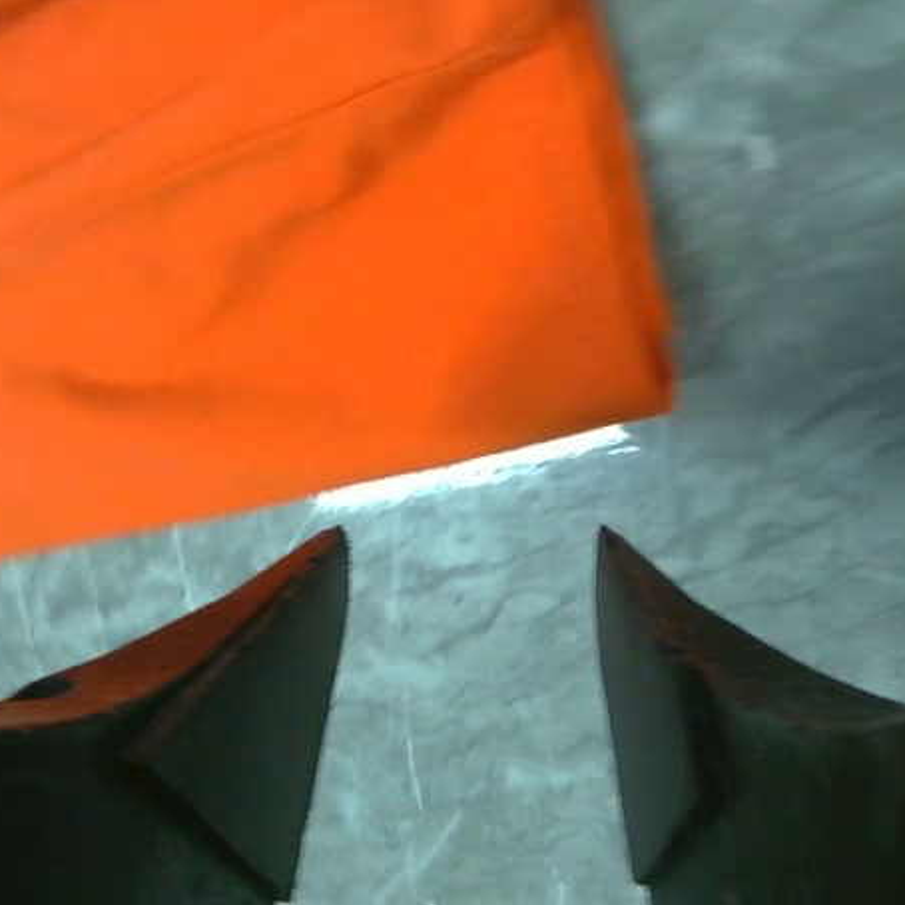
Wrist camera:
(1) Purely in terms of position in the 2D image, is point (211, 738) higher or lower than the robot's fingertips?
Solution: Lower
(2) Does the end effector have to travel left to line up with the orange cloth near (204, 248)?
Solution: Yep
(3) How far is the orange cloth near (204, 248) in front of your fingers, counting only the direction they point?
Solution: 7.6 centimetres
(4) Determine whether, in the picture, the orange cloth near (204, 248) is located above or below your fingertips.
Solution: Above
